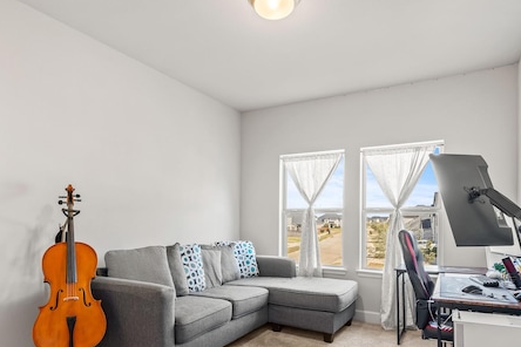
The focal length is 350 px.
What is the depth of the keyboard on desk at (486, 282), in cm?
252.0
